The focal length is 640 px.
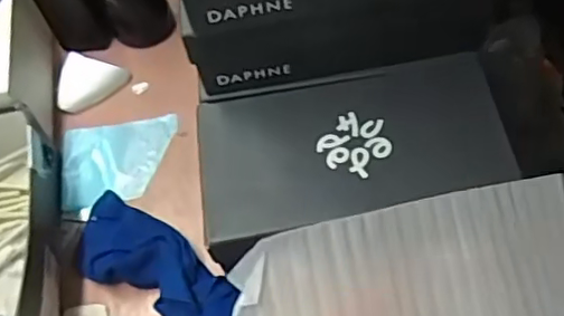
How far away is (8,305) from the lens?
66.1 centimetres

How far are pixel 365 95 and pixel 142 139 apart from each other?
0.269 m

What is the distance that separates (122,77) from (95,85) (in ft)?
0.109

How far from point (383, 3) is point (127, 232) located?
0.342 meters

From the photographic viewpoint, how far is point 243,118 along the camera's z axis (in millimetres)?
650

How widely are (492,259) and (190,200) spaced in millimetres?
335

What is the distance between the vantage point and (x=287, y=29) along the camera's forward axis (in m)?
0.578

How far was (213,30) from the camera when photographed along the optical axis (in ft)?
1.879

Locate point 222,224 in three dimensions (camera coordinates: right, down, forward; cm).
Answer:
(-5.2, 6.0, 58.4)

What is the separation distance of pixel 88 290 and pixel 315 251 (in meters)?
0.299

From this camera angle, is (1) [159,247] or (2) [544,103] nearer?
(1) [159,247]

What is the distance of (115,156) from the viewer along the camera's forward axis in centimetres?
74.8

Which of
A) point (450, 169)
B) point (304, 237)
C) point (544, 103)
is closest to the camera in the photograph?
point (304, 237)

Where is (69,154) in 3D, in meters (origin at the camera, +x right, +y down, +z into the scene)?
(-0.230, -0.004, 0.750)

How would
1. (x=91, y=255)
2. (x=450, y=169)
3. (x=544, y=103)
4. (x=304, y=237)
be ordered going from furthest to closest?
(x=544, y=103), (x=91, y=255), (x=450, y=169), (x=304, y=237)

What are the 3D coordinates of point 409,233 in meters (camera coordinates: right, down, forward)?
(0.097, 0.058, 0.482)

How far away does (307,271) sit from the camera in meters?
0.462

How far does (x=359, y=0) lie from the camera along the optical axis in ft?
1.817

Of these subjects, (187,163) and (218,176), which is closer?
(218,176)

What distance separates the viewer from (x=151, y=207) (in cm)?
72.2

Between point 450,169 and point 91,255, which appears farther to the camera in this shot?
point 91,255

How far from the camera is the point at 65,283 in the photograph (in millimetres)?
670

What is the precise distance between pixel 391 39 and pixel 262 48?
0.413 feet
